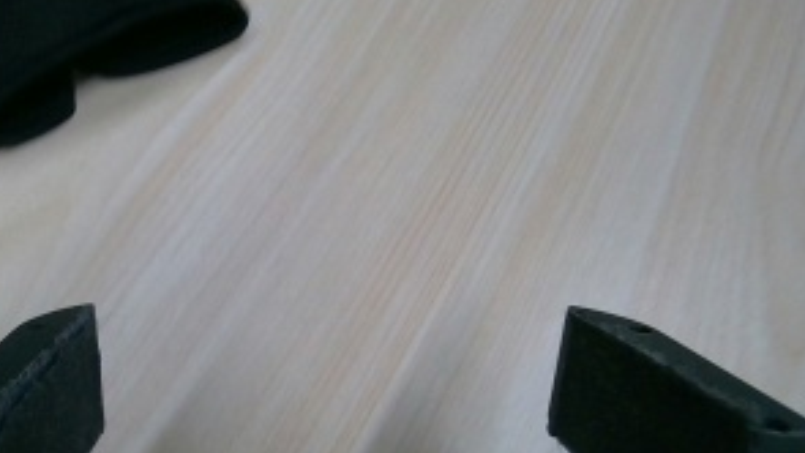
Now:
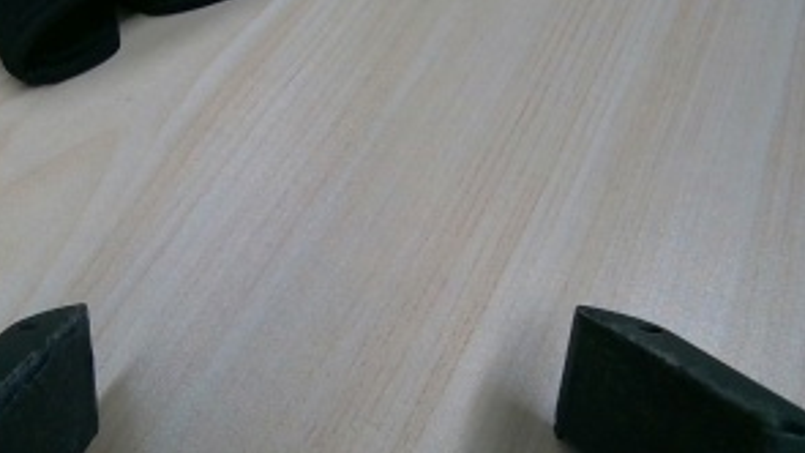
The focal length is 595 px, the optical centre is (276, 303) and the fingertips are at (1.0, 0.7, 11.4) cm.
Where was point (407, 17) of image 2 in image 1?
[345, 91]
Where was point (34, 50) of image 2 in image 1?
out of view
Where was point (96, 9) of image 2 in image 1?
[56, 79]
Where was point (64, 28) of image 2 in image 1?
[22, 96]
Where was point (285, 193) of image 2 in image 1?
[230, 252]
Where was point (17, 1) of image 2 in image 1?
out of view
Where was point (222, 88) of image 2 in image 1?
[169, 157]
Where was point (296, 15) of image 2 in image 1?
[241, 84]
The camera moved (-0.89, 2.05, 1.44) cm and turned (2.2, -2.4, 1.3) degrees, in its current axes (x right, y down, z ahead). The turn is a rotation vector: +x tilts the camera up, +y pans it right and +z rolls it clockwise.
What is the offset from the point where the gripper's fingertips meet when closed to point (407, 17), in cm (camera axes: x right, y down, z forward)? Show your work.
In image 1: (345, 91)
Lens distortion: small
With the camera's turn undone = (345, 91) rotated by (-2.2, 2.4, -1.3) degrees = (365, 114)
Parallax in y = 114 − 17 = 97 px
Pixels from centre = 114 − 303 = -189 px
Depth = (focal length × move down − pixels from centre × move ahead) / parallax = (595 × 2.05 − (-189) × 1.44) / 97 = (1219.75 − (-272.16)) / 97 = 1491.91 / 97 = 15.4 cm
Right of the camera = (x − centre x) × depth / focal length = (407 − 276) × 15.4 / 595 = 3.4 cm
Down from the camera = (y − centre y) × depth / focal length = (17 − 303) × 15.4 / 595 = -7.4 cm
From the fingertips = (right, down, depth) − fingertips = (3.4, -7.4, 15.4) − (1.0, 0.7, 11.4) = (2.4, -8.1, 4.0) cm
Between the fingers? no
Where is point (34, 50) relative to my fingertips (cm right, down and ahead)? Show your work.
In image 1: out of view, so can't triangulate
Estimated depth ≈ 13.8 cm
Right of the camera = (x − centre x) × depth / focal length = (34 − 276) × 13.8 / 595 = -5.6 cm
Down from the camera = (y − centre y) × depth / focal length = (50 − 303) × 13.8 / 595 = -5.9 cm
From the fingertips = (right, down, depth) − fingertips = (-5.6, -5.9, 13.8) − (1.0, 0.7, 11.4) = (-6.6, -6.6, 2.4) cm
Between the fingers? no
